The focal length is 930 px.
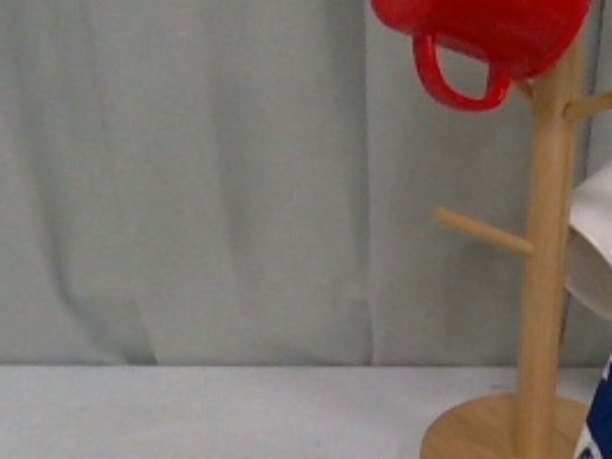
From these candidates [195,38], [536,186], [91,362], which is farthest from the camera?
[91,362]

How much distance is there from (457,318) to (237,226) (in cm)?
15.0

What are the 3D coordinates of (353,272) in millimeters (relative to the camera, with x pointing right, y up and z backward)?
(30, -27, -582)

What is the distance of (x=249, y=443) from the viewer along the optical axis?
558mm

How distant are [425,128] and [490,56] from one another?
0.134m

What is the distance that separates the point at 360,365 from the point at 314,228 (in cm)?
11.5

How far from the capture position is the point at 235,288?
595 mm

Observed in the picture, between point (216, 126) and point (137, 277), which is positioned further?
point (137, 277)

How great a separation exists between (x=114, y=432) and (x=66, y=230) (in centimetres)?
12.6

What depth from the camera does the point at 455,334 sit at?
602mm

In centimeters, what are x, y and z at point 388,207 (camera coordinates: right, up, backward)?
(4.8, 1.2, -54.5)

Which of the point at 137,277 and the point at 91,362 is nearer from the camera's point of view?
the point at 137,277

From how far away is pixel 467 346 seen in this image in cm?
60.8

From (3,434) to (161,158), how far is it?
19.8cm

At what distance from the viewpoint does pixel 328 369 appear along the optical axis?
2.065 ft

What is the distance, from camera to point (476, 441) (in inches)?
20.25

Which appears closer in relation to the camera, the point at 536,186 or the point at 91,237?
the point at 536,186

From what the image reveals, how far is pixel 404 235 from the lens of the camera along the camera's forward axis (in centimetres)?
55.5

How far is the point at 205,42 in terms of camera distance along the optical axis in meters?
0.518

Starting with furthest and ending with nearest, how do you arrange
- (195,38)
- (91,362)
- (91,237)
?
(91,362) > (91,237) > (195,38)

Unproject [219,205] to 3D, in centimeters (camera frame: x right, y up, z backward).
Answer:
(-4.9, 1.3, -56.4)

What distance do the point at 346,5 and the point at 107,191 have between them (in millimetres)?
179

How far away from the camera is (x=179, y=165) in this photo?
21.73 inches
